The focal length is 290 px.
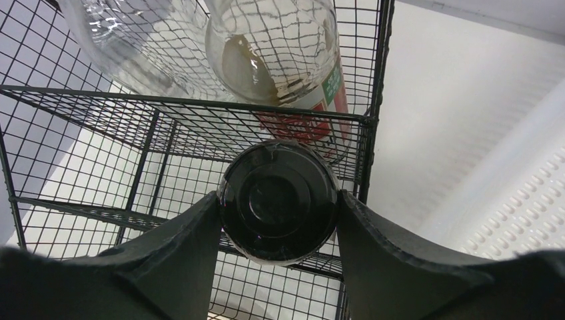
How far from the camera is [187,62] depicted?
15.2 centimetres

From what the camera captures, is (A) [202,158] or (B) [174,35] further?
(A) [202,158]

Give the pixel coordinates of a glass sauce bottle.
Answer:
(280, 60)

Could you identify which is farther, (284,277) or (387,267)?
(284,277)

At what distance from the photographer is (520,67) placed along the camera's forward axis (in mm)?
298

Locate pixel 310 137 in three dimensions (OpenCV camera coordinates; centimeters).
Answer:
(1.8, -1.6, 18.9)

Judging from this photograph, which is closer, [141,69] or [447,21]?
[141,69]

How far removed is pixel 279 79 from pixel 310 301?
9.55 inches

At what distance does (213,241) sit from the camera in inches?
4.52

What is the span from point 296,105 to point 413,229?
208 millimetres

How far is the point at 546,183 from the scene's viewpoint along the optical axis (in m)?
0.265

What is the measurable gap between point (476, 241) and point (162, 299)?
293mm

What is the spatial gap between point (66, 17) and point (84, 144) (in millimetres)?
353

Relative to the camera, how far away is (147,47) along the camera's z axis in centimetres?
14.2

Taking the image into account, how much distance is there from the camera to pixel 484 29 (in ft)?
1.045

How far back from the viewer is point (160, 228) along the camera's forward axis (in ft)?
0.311

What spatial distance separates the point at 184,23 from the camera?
5.47 inches

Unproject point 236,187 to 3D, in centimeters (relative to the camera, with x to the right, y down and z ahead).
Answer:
(-2.1, 1.1, 12.7)
